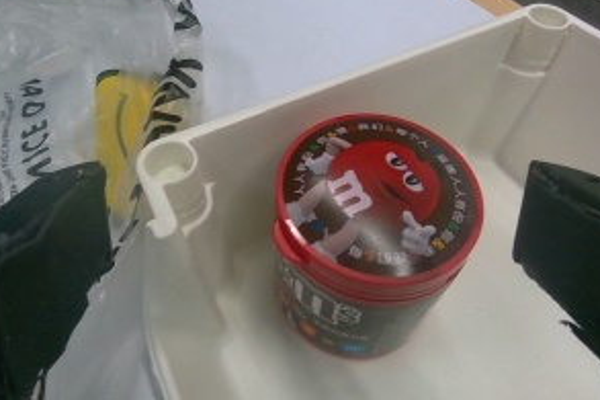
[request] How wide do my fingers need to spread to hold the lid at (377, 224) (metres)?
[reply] I'd say 0.062 m.
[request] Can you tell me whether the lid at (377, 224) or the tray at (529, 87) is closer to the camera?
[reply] The closer one is the lid.
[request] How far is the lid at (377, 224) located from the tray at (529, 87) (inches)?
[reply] ~5.2 in
